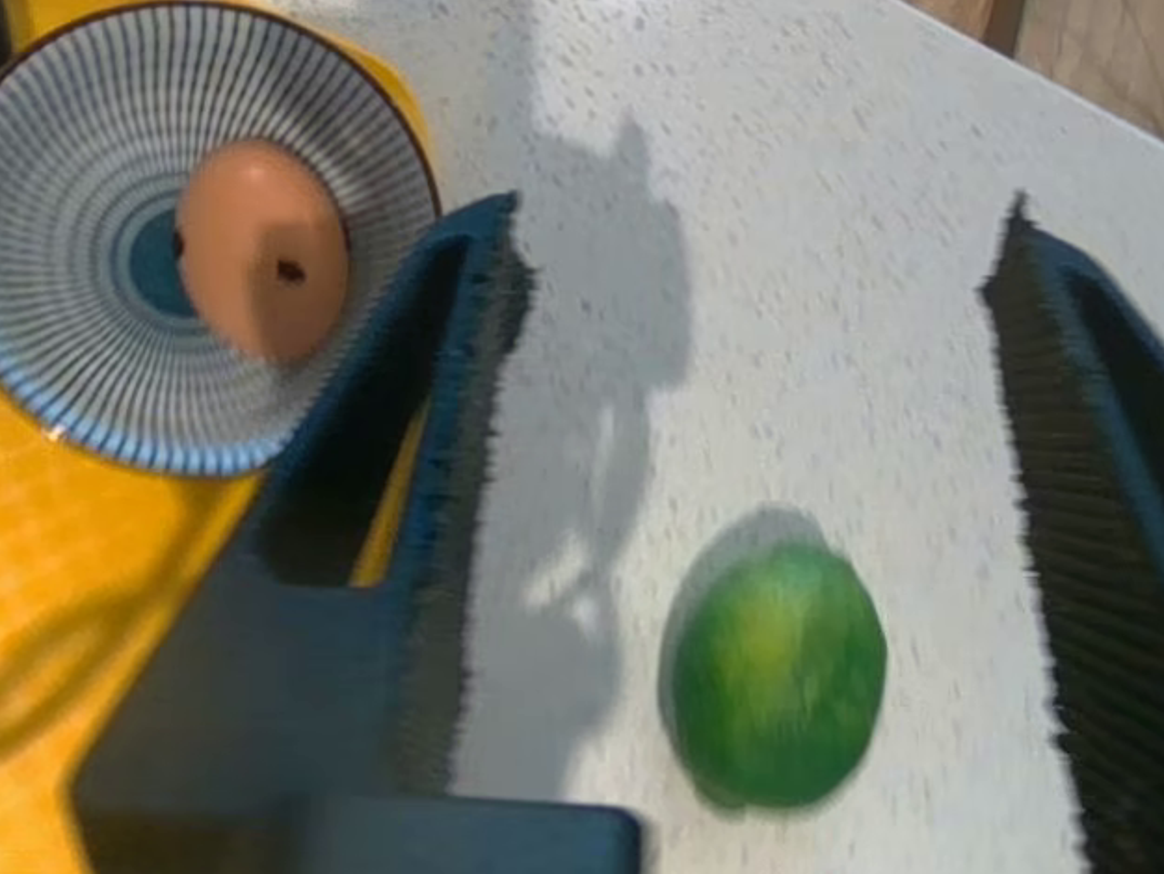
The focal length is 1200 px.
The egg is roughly 1.6 inches across.
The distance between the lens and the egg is 11.5 inches.
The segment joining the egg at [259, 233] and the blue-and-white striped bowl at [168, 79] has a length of 1.7 inches.
